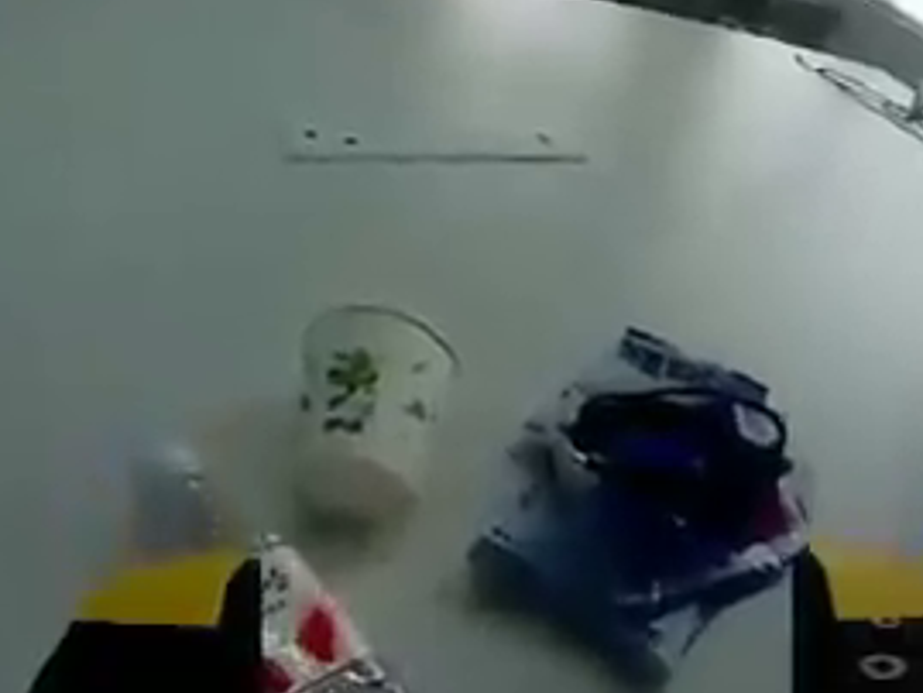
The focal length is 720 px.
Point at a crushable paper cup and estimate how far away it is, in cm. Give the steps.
Location: (372, 406)
Edge pixels: (297, 415), (433, 430)
Span in pixels = sqrt((433 - 297)^2 + (430 - 415)^2) = 137 px
Physical span: about 5.7 cm
Distance from the camera = focal length * physical span / span in pixels = 720 * 5.7 / 137 = 30.0 cm
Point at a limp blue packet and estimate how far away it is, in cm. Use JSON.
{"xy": [639, 502], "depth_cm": 30.0}
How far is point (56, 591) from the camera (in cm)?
21.3
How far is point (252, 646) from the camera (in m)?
0.088
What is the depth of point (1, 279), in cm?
32.8
